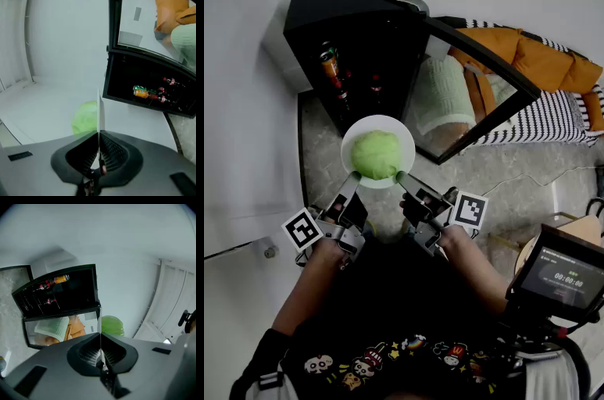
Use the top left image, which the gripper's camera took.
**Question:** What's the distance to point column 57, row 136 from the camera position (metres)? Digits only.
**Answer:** 0.608

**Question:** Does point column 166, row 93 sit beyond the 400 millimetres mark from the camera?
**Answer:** Yes

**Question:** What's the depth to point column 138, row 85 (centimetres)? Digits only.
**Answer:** 63.0

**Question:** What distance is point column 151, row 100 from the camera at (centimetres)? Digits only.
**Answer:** 53.1

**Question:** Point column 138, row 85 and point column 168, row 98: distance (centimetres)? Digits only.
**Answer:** 28.9

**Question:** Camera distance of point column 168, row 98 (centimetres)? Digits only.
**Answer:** 48.3

